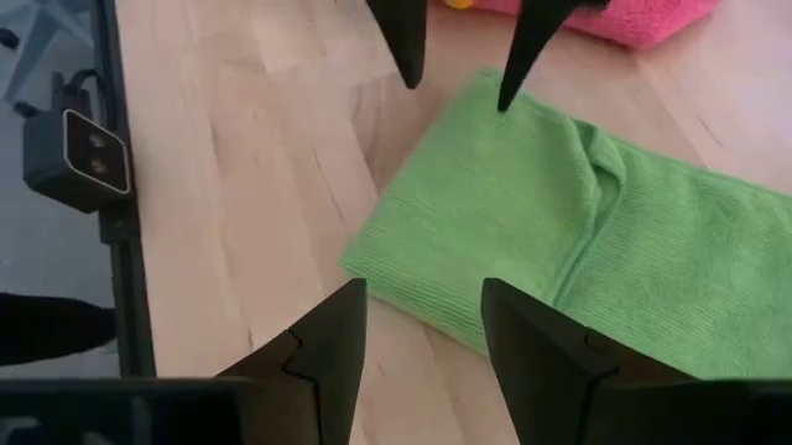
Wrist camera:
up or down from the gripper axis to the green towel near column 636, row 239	down
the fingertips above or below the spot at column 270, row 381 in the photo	above
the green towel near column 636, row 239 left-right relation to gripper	right
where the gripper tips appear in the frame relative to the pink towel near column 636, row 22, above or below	below
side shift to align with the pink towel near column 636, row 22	0.138 meters to the right
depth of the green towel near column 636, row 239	0.217 meters
